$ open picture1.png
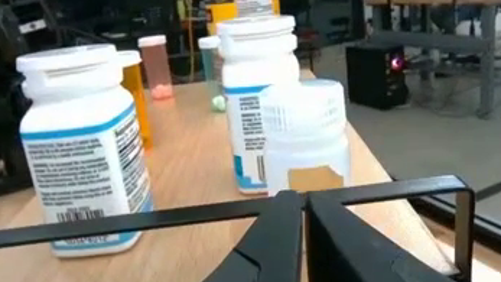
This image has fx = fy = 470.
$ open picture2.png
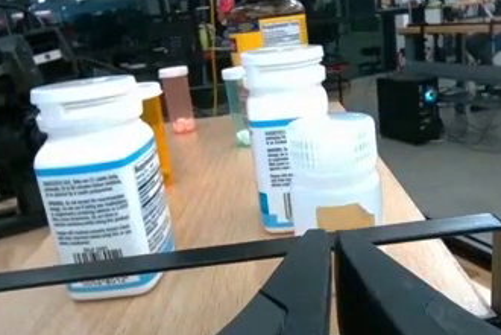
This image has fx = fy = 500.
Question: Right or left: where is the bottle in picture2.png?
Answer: left

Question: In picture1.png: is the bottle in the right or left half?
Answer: left

